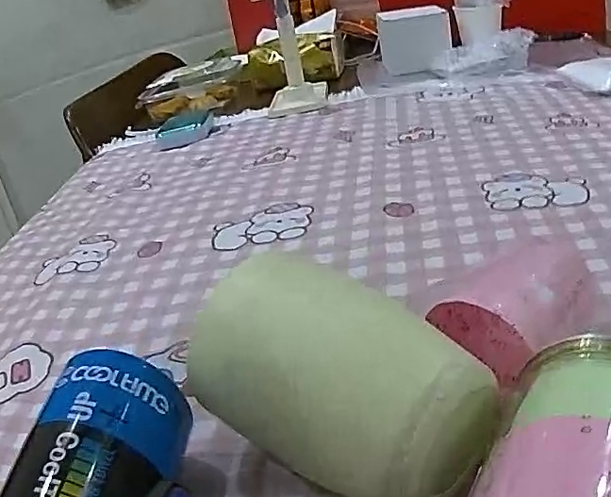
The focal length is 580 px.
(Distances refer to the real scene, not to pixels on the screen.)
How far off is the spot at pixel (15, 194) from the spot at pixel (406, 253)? 141.3cm
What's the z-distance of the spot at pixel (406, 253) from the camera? 36.9cm
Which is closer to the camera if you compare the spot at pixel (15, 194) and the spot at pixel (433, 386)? The spot at pixel (433, 386)
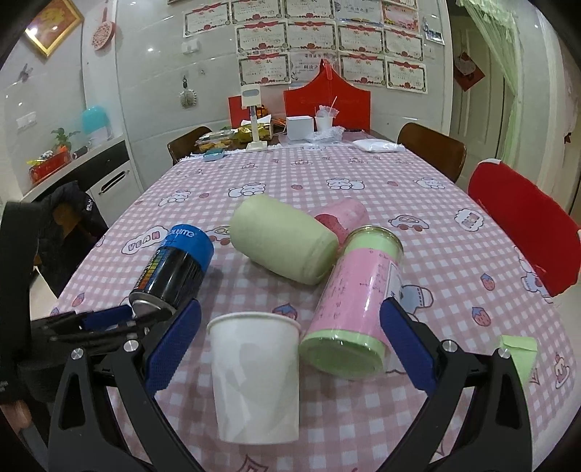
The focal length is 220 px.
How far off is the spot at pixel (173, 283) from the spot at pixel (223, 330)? 8.2cm
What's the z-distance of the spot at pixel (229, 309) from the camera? 22.7cm
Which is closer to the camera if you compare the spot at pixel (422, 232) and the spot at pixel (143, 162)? The spot at pixel (422, 232)
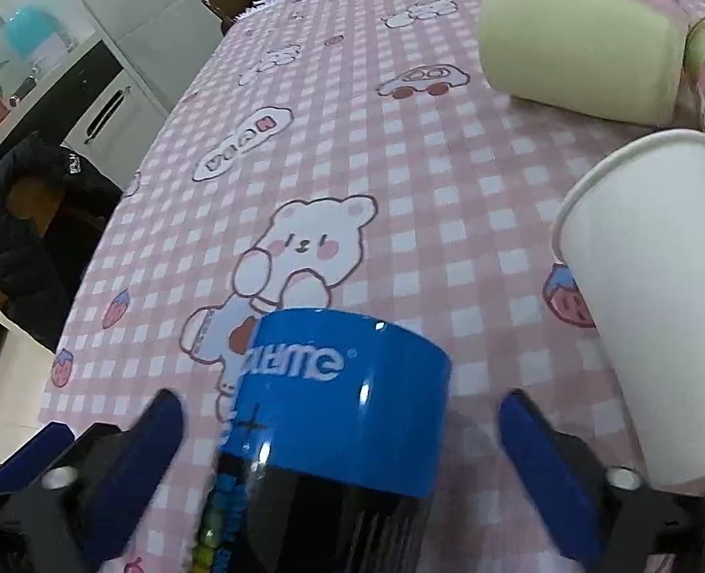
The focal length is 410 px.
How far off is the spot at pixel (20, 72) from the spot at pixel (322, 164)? 144.1cm
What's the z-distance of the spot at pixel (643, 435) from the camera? 9.0cm
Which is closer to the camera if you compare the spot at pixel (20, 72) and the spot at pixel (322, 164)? The spot at pixel (322, 164)
